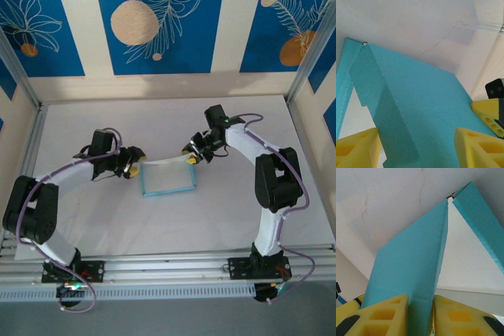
- how far apart the spot at pixel x=389, y=40 and the broad blue wall panel seen at x=419, y=98
Reply in plain English.
- Approximately 3.3 inches.
- Give me the range from the camera to the spot at pixel x=376, y=150. Reply in plain English.
- 3.3 inches.
- From the camera's viewpoint, is the spot at pixel x=501, y=6 closer in than the spot at pixel x=356, y=74? Yes or no?
- No
